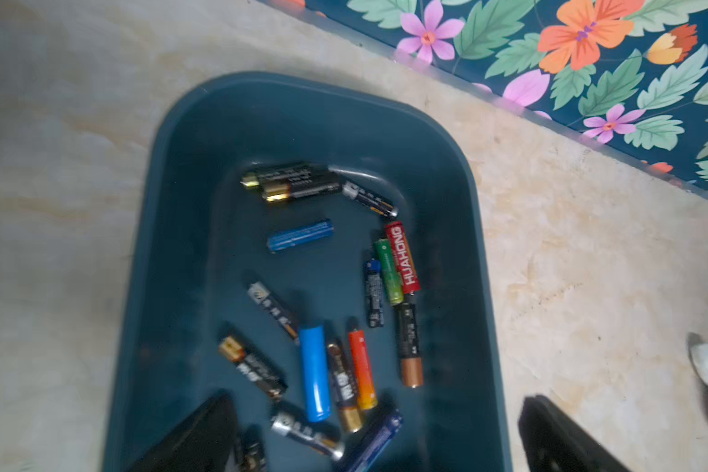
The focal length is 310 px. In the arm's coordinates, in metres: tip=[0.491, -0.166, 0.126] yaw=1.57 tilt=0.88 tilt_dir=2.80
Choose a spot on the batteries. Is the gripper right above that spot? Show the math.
Batteries: at (314, 371)
Going straight down, the gripper lands at: (327, 382)
Gap right in the picture ≈ -0.008 m
Gap up in the picture ≈ 0.006 m
Picture right, in the arm's axes = (cos(yaw), sin(yaw)) = (cos(1.57), sin(1.57)) = (0.001, 1.000)
Picture up, in the arm's axes = (-sin(yaw), cos(yaw)) = (-1.000, 0.001)
Move = gap right × picture right + gap up × picture up = -0.008 × (0.001, 1.000) + 0.006 × (-1.000, 0.001) = (-0.006, -0.008) m
New position = tip + move = (0.491, -0.166) + (-0.006, -0.008) = (0.485, -0.174) m
Length of the move = √((-0.006)² + (-0.008)²) = 0.010 m
Lined up (within 0.02 m)? 0.010 < 0.02, so yes
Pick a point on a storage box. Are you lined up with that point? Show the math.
Storage box: at (173, 209)
Going straight down, the gripper lands at: (327, 382)
Gap right in the picture ≈ -0.086 m
Gap up in the picture ≈ 0.076 m
Picture right, in the arm's axes = (cos(yaw), sin(yaw)) = (cos(1.57), sin(1.57)) = (0.001, 1.000)
Picture up, in the arm's axes = (-sin(yaw), cos(yaw)) = (-1.000, 0.001)
Move = gap right × picture right + gap up × picture up = -0.086 × (0.001, 1.000) + 0.076 × (-1.000, 0.001) = (-0.076, -0.086) m
New position = tip + move = (0.491, -0.166) + (-0.076, -0.086) = (0.415, -0.252) m
Length of the move = √((-0.076)² + (-0.086)²) = 0.115 m
Lined up (within 0.02 m)? 0.115 ≥ 0.02, so no
